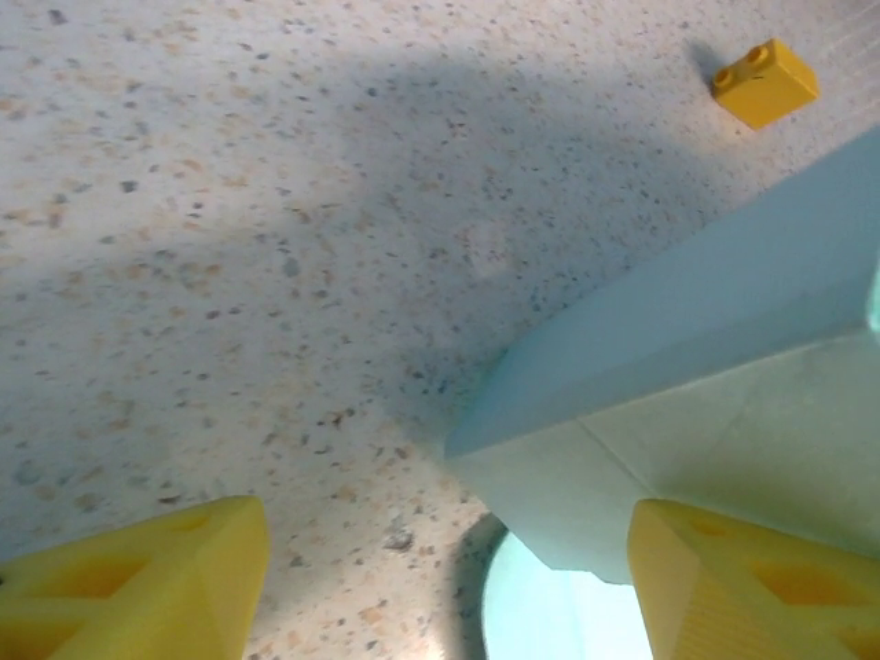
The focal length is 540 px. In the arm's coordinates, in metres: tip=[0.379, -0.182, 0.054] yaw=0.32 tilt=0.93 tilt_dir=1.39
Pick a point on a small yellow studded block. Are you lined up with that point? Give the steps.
Small yellow studded block: at (765, 85)
Going straight down, the gripper lands at: (353, 517)
Offset right in the picture ≈ 0.191 m
Offset up in the picture ≈ 0.198 m
Picture right, in the arm's axes = (cos(yaw), sin(yaw)) = (cos(0.32), sin(0.32)) = (0.949, 0.315)
Picture up, in the arm's axes = (-sin(yaw), cos(yaw)) = (-0.315, 0.949)
Move = offset right × picture right + offset up × picture up = 0.191 × (0.949, 0.315) + 0.198 × (-0.315, 0.949) = (0.119, 0.248) m
Target = tip + move = (0.379, -0.182) + (0.119, 0.248) = (0.498, 0.066) m
Length of the move = √(0.119² + 0.248²) = 0.275 m
Lined up (within 0.02 m)? 0.275 ≥ 0.02, so no
